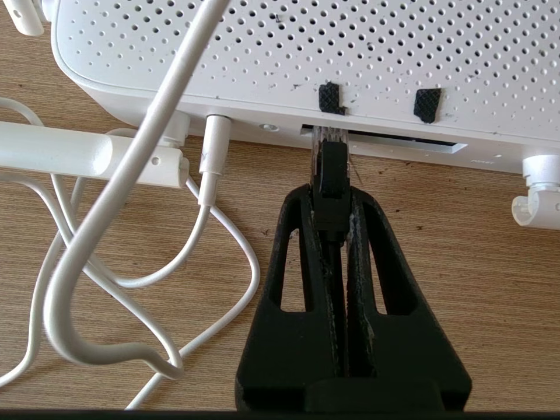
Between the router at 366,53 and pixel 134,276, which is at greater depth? pixel 134,276
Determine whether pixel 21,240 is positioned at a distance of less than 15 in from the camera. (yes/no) yes
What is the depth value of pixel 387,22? approx. 13.5 cm
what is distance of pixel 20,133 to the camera approx. 14.5 cm
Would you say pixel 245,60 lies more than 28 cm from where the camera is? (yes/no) no
